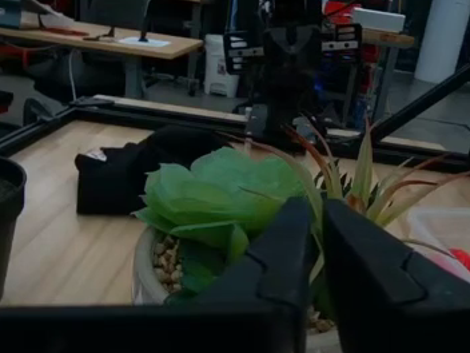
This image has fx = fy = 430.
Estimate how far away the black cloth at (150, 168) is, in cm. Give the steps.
Physical size ~ 17.7 cm
Edges: (77, 192), (226, 145)
Size in pixels = sqrt((226 - 77)**2 + (192 - 145)**2) = 156 px
Distance = focal length * physical size / size in pixels = 430 * 17.7 / 156 = 48.8 cm
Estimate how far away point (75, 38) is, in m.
2.25
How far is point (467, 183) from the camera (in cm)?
74.4
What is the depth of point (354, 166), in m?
0.74
